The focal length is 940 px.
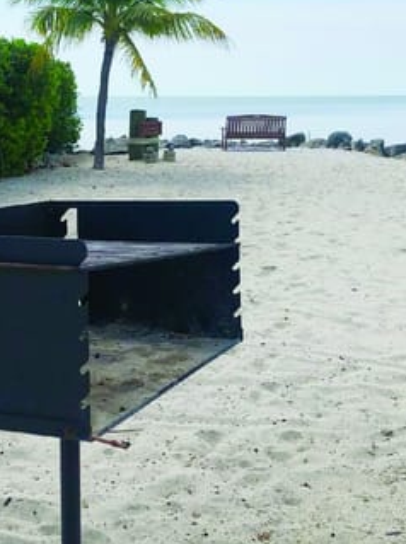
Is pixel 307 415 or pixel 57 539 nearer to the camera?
pixel 57 539

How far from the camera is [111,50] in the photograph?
1580 cm

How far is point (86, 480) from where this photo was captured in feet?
11.7

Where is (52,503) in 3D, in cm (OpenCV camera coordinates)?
(-54, 83, 336)

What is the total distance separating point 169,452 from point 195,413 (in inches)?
18.2

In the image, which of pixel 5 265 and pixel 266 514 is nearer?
pixel 5 265

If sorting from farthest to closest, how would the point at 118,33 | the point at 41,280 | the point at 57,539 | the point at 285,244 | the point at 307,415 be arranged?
the point at 118,33
the point at 285,244
the point at 307,415
the point at 57,539
the point at 41,280

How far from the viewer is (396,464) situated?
371 cm

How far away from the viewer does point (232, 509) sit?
3.34 metres

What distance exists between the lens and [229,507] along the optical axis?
3.35 metres

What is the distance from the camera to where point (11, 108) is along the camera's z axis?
44.4 ft

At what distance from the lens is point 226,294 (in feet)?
8.26

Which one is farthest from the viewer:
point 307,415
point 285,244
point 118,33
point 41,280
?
point 118,33

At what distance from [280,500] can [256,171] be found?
12.9 m

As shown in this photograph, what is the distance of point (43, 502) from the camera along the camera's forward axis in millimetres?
3369

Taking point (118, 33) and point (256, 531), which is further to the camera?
point (118, 33)

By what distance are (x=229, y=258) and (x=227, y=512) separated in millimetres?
1210

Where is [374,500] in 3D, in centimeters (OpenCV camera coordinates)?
(61, 82, 342)

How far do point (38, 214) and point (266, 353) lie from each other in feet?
8.79

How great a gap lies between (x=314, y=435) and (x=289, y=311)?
211cm

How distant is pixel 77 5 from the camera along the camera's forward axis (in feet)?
50.2

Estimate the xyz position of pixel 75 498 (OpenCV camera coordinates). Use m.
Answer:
(-0.27, 0.47, 1.97)

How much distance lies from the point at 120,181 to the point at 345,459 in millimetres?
10582
